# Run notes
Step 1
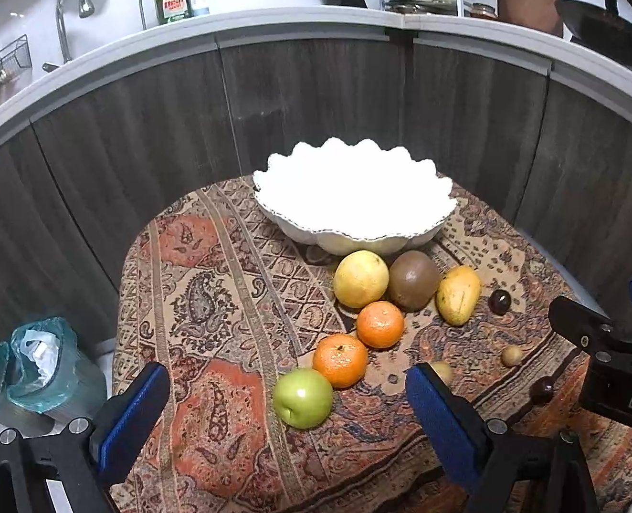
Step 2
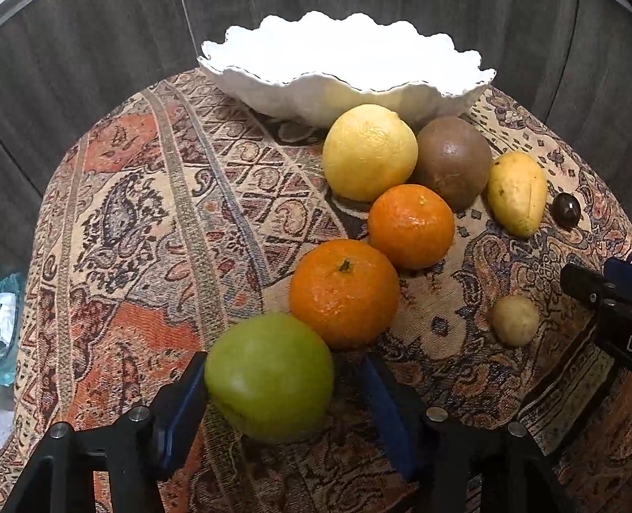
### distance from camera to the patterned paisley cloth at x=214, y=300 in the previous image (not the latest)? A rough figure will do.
0.32m

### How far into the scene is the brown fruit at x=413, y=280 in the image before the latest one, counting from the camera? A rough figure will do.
0.29m

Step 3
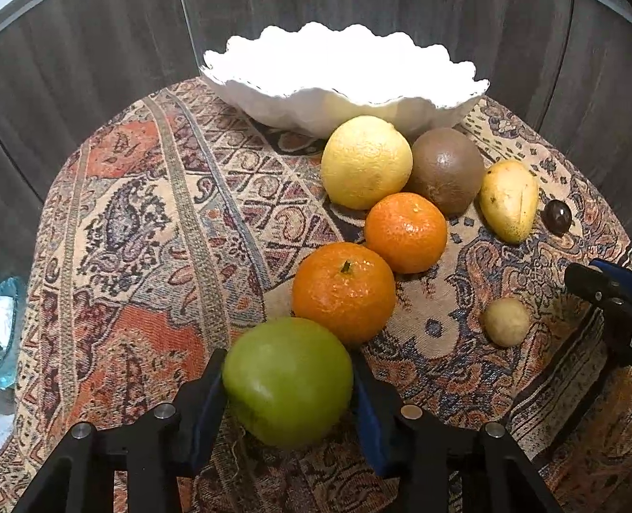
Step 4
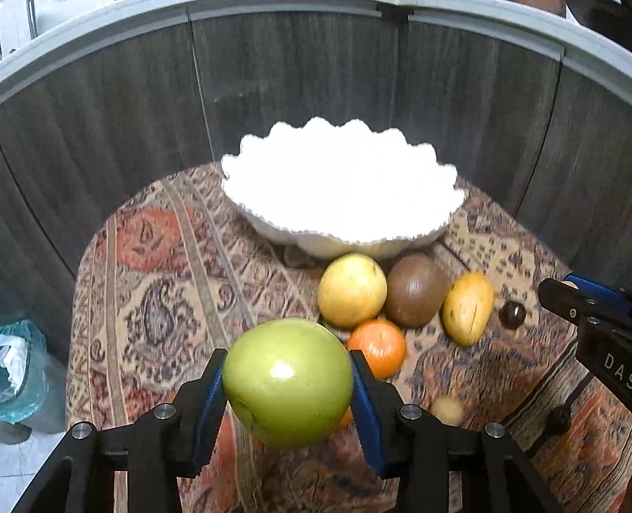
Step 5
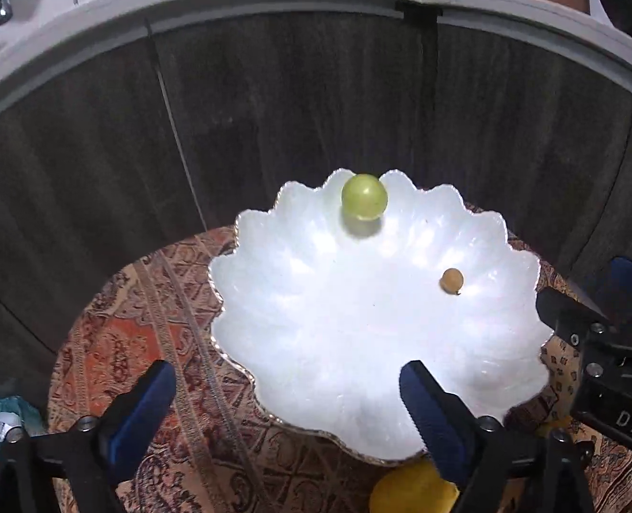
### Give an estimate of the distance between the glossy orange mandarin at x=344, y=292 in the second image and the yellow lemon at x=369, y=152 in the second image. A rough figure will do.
0.08m

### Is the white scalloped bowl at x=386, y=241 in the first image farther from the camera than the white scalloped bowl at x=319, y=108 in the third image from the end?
yes

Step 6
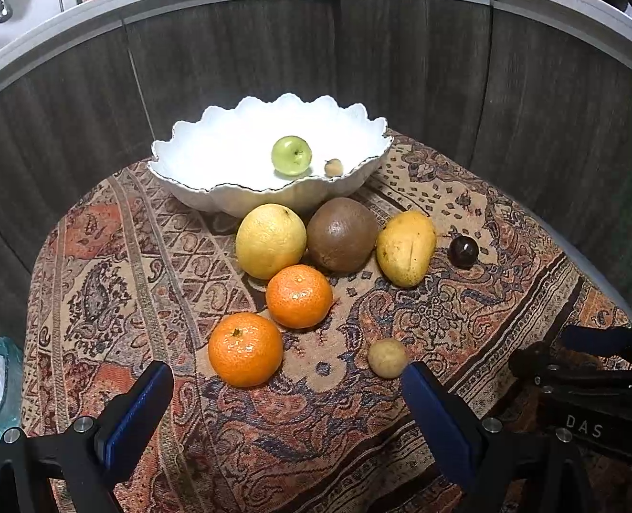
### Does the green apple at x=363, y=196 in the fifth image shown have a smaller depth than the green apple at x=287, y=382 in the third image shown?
no

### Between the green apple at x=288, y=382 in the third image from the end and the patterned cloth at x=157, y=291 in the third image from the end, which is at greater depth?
the patterned cloth

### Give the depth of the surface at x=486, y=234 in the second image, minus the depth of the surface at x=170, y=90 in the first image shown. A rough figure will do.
-0.27m

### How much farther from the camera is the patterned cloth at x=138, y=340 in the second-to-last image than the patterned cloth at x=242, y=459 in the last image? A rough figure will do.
0.10m

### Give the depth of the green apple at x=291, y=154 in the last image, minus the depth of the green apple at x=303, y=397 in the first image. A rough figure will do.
0.12m

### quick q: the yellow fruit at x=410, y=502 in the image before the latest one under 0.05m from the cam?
no

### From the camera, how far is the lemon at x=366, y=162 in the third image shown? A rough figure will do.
0.15m

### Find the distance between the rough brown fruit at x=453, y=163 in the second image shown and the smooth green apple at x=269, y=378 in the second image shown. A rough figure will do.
0.15m

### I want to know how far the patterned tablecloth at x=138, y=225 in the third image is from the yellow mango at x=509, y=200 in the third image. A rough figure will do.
0.26m

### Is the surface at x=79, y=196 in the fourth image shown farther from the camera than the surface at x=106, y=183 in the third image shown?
yes

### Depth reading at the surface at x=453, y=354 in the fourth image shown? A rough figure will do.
0.23m

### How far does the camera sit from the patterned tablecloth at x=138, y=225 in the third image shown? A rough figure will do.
0.18m

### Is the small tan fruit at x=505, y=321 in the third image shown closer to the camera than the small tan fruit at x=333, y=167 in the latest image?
yes

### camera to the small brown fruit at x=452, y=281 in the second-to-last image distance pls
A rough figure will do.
0.25m

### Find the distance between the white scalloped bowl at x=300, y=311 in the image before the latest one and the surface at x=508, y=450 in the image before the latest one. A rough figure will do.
0.21m

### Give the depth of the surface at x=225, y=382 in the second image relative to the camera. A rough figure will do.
0.08m

